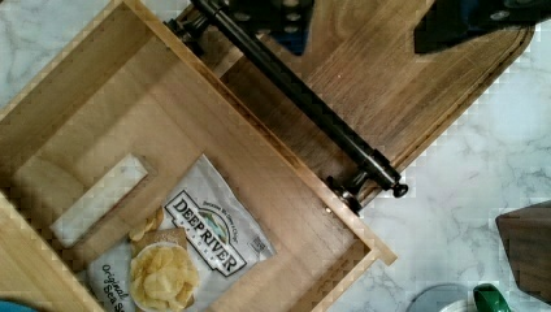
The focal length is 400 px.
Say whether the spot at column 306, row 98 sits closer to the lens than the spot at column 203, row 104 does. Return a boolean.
true
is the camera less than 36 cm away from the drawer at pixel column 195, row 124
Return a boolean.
false
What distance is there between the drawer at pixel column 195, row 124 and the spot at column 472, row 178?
31.7 cm
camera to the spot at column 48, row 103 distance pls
42.5 cm
